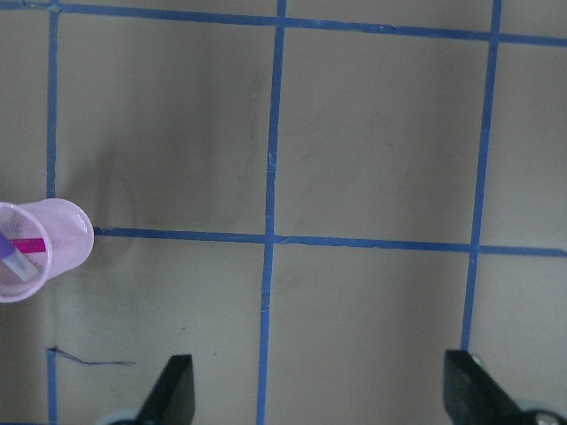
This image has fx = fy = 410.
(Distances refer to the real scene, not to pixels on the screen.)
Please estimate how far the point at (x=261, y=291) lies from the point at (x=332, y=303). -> ~8.3 cm
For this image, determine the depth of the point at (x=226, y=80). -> ~45.1 cm
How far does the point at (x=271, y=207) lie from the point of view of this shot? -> ~46.6 cm
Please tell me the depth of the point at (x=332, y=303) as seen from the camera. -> ~47.9 cm
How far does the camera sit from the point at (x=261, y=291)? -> ~47.5 cm
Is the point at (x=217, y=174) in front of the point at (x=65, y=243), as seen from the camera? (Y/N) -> N
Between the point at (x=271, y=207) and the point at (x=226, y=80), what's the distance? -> ~14.8 cm
